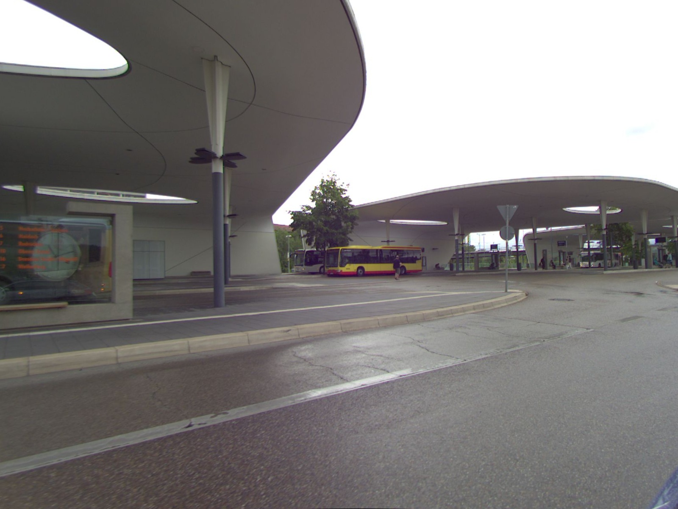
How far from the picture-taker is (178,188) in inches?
1240

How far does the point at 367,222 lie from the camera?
58.7 metres

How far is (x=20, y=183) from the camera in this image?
2909 centimetres

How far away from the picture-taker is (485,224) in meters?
62.2

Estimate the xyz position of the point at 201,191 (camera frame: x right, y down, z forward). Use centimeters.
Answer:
(-1045, -469, 3274)

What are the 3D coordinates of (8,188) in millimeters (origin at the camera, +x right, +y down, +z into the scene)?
(-24989, -4807, 33176)

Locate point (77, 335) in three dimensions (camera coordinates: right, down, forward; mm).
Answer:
(-4548, 1349, 7591)

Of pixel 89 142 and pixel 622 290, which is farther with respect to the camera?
pixel 89 142

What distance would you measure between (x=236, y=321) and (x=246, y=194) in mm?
27058

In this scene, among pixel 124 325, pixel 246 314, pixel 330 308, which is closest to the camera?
pixel 124 325

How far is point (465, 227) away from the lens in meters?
66.0

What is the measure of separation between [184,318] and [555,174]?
32.3 meters

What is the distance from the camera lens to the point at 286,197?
38.8m

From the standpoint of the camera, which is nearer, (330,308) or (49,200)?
(330,308)

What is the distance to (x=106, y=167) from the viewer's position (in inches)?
993

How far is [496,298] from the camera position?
12726 millimetres

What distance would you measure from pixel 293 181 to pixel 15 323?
965 inches

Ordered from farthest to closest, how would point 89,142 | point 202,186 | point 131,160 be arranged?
point 202,186 > point 131,160 > point 89,142

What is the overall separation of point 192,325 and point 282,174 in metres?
20.9

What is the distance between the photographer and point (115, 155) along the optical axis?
22743 millimetres

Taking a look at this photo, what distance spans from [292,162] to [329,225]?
1795 cm

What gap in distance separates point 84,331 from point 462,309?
27.7 ft

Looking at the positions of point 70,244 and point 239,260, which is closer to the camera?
point 70,244
